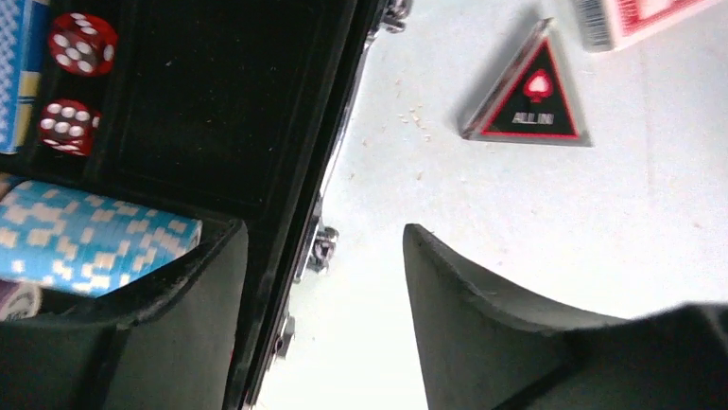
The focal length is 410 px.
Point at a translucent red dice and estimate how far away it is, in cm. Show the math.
Pixel: (83, 38)
Edge pixels: (75, 73), (88, 15)
Apparent size = √((88 − 75)² + (73 − 15)²) = 59 px
Physical size ≈ 2.2 cm
Distance = focal length × physical size / apparent size = 410 × 2.2 / 59 = 15.3 cm
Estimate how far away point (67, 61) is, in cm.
15.0
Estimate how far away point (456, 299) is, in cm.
8.4
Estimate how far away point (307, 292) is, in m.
0.22
